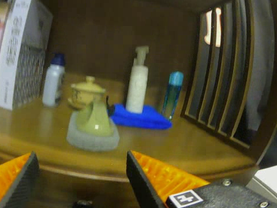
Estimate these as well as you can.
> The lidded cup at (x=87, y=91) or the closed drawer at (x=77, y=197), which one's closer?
The closed drawer.
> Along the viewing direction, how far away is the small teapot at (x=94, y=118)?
25.6 cm, roughly.
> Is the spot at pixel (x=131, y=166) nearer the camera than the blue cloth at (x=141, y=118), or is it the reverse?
The closer one is the spot at pixel (x=131, y=166).
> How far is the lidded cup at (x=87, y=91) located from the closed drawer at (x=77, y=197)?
Around 26.8 cm.
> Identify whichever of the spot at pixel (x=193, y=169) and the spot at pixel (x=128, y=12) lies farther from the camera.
I'd go with the spot at pixel (x=128, y=12).
